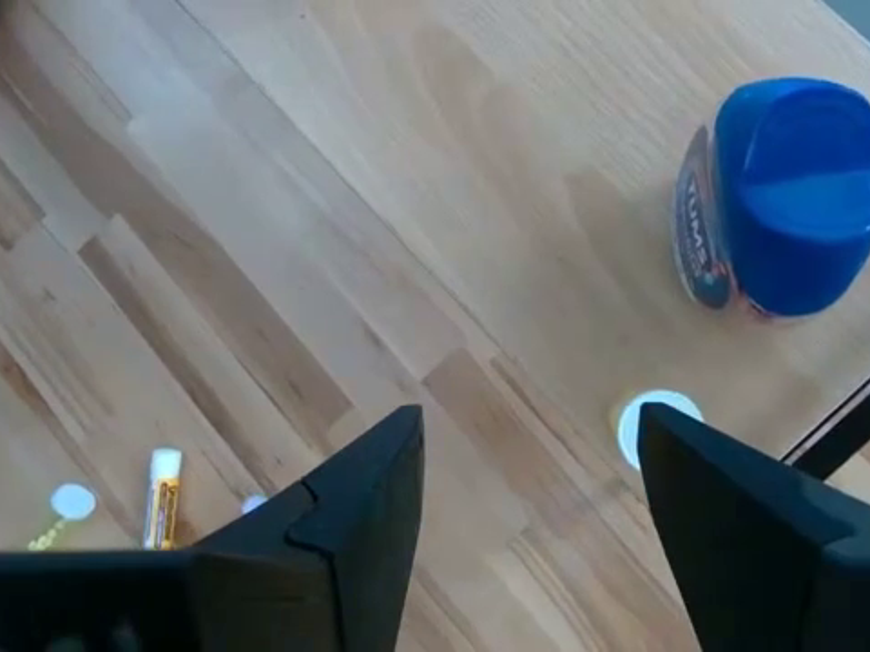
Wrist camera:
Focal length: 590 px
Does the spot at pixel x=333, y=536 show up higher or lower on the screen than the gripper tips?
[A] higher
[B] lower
[B]
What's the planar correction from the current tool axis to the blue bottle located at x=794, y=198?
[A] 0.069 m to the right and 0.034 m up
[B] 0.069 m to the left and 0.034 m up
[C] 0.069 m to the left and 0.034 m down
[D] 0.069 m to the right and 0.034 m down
[A]
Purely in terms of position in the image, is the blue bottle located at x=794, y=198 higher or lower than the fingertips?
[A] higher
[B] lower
[A]
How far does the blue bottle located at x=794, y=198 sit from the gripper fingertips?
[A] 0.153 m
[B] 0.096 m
[B]
